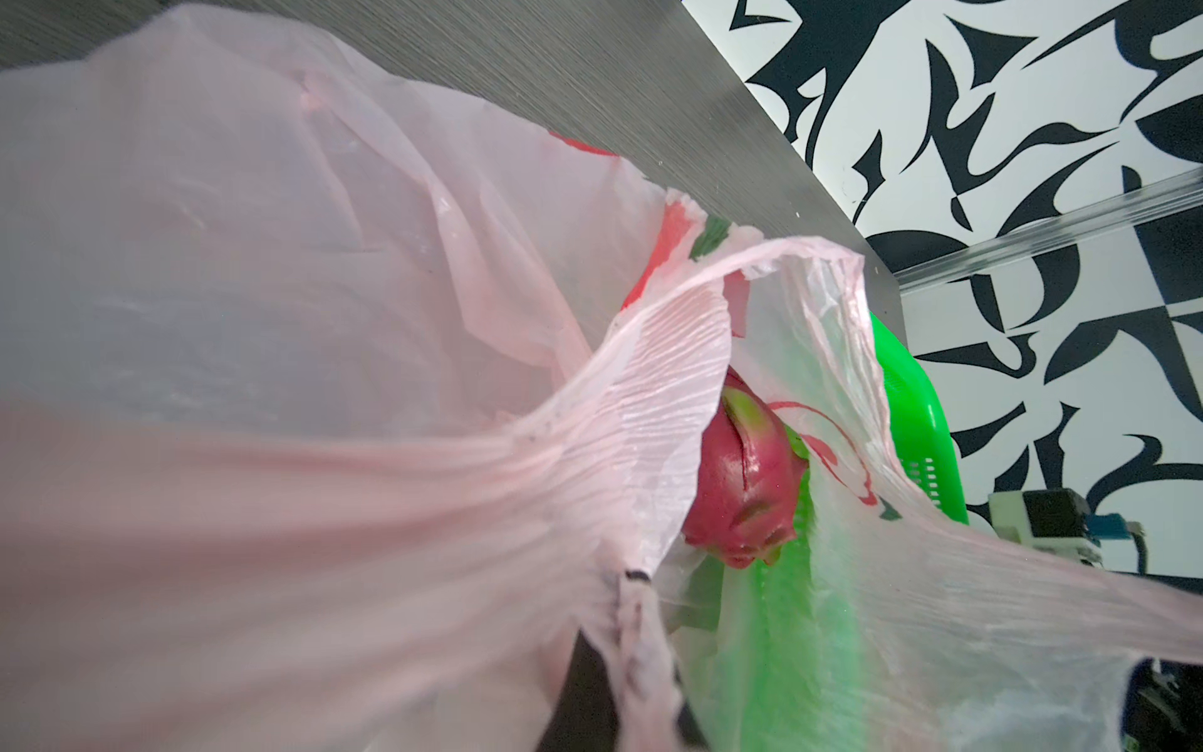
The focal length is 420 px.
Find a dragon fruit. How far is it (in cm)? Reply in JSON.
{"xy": [749, 474], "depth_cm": 18.3}
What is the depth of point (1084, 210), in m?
0.667
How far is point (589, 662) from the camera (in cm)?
7.0
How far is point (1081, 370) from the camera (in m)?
0.630
